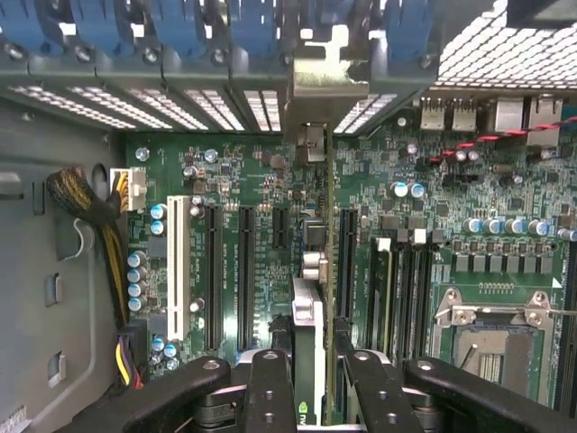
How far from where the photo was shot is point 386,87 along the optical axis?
112mm

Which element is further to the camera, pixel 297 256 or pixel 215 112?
pixel 297 256

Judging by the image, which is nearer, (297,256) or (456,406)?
(456,406)

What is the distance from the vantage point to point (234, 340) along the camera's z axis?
22.4 cm

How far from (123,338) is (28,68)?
0.15 meters

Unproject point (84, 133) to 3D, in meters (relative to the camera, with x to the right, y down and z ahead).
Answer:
(-0.106, -0.045, 0.183)

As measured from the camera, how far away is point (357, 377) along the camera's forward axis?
0.309 feet

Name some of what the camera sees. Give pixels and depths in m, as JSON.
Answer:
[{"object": "gpu", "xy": [309, 342], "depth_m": 0.128}]

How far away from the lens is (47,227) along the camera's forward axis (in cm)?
15.9

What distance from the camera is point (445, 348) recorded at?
225 mm

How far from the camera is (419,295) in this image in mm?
219

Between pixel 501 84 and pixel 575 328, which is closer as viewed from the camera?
pixel 501 84

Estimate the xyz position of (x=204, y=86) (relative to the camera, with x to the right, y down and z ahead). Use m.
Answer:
(-0.027, -0.044, 0.116)

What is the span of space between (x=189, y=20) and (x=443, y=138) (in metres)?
0.17

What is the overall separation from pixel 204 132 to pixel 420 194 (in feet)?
0.44

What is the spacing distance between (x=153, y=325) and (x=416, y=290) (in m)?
0.17

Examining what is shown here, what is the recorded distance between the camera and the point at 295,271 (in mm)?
221

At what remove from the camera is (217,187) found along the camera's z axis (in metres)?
0.22
